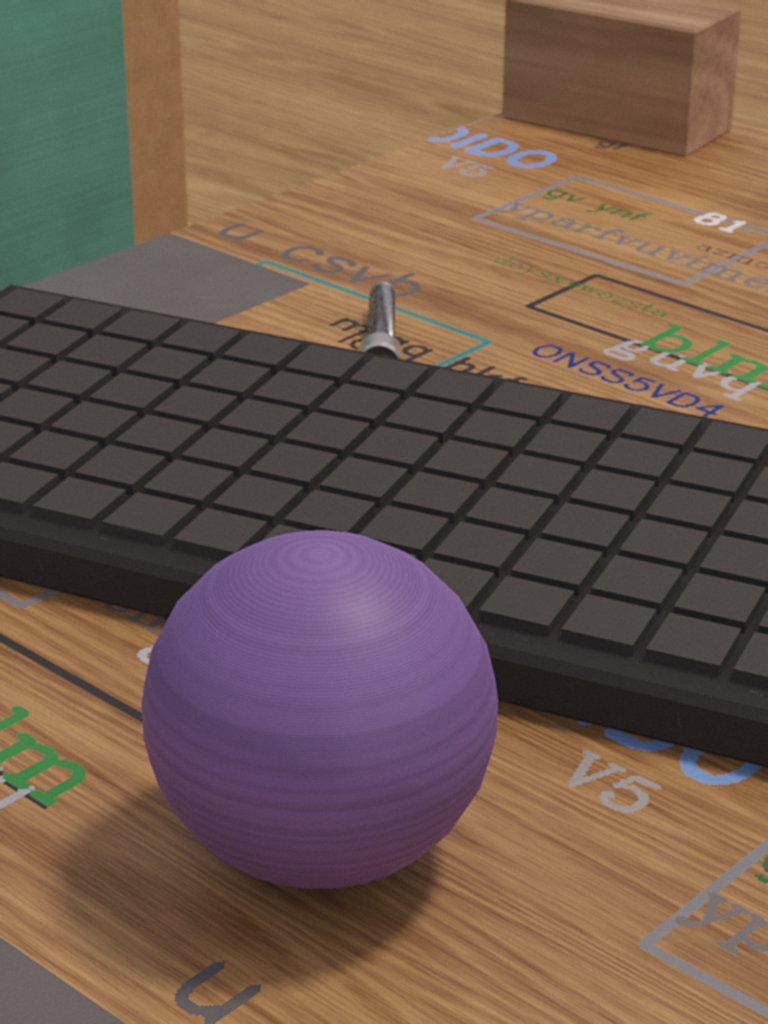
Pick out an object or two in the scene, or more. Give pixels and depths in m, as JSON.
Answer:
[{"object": "ball", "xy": [319, 709], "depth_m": 0.374}, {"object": "block", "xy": [623, 69], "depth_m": 0.780}]

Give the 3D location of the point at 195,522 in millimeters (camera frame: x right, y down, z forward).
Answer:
(-44, 2, 505)

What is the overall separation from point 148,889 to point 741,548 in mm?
164

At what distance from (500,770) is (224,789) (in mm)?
85

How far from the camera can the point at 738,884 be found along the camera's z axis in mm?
415

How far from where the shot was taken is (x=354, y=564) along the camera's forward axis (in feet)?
1.278

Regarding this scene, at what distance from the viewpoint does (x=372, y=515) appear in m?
0.514

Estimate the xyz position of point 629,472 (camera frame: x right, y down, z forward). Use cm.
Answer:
(6.0, -1.0, 52.9)

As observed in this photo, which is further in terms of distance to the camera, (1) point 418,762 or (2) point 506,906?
(2) point 506,906

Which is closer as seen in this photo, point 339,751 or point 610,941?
point 339,751

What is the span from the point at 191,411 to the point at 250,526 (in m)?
0.064

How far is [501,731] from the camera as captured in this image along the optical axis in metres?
0.460

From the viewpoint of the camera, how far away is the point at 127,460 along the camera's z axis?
0.533 meters

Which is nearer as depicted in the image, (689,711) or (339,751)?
(339,751)

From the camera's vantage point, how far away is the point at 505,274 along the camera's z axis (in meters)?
0.683

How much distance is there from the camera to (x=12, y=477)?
0.525m

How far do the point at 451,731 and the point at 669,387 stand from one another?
0.247m

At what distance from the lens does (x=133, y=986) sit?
38.9 centimetres
